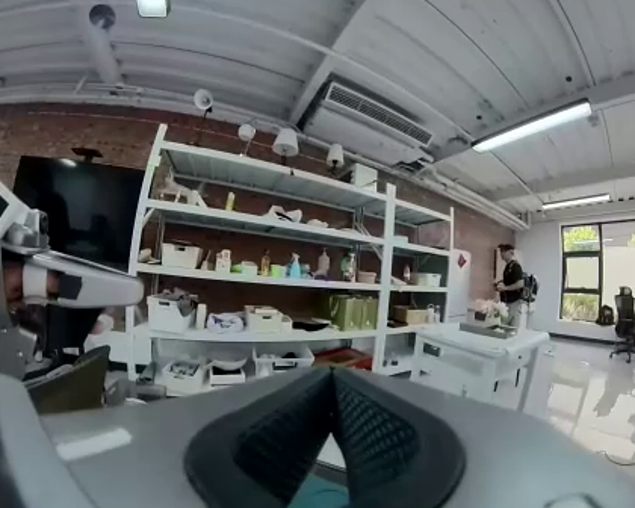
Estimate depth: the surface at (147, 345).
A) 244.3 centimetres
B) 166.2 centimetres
B) 166.2 centimetres
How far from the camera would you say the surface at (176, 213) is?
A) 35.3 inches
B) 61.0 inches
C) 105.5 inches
B) 61.0 inches
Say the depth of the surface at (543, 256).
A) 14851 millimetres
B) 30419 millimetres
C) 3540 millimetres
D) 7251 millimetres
C) 3540 millimetres
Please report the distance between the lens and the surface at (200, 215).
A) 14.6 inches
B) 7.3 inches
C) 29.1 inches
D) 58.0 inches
D) 58.0 inches
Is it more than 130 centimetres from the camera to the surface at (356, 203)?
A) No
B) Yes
B) Yes
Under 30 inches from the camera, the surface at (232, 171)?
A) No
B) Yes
A) No
